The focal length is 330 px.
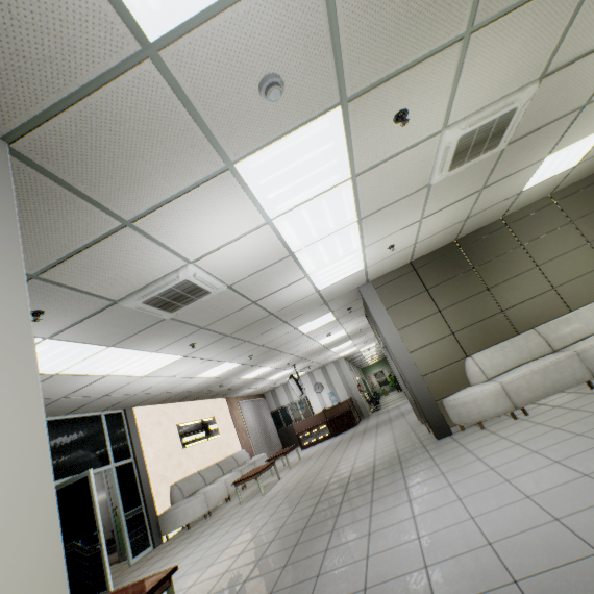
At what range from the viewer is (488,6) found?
7.56ft

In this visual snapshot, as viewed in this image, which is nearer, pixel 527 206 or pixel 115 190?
pixel 115 190

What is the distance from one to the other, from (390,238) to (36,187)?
182 inches

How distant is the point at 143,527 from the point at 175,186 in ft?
27.9

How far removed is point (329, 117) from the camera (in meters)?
2.62

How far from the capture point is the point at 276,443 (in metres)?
17.3

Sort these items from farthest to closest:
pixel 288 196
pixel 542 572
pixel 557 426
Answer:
pixel 557 426, pixel 288 196, pixel 542 572

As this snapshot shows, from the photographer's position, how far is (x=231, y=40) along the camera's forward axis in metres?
1.83

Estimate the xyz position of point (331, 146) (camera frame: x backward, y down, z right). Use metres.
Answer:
(-2.93, -1.33, 0.30)

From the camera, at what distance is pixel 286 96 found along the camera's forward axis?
2288mm

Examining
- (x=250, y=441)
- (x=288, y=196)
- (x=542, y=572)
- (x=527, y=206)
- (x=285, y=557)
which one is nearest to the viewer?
(x=542, y=572)

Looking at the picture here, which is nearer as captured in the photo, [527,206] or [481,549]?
[481,549]

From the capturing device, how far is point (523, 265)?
21.7 feet

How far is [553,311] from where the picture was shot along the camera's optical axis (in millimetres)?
6317

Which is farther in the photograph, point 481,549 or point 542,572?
point 481,549

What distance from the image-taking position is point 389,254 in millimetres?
6175

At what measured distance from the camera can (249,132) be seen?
244 cm

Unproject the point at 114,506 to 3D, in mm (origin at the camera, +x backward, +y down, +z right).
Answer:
(-8225, 5171, -4522)

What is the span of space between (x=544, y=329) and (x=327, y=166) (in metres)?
5.46

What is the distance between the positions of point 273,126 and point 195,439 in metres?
10.9

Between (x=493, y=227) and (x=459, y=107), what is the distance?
453 centimetres

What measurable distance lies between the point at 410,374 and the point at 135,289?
5.20 meters

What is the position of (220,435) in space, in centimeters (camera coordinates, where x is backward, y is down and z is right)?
(-1272, 524, -293)
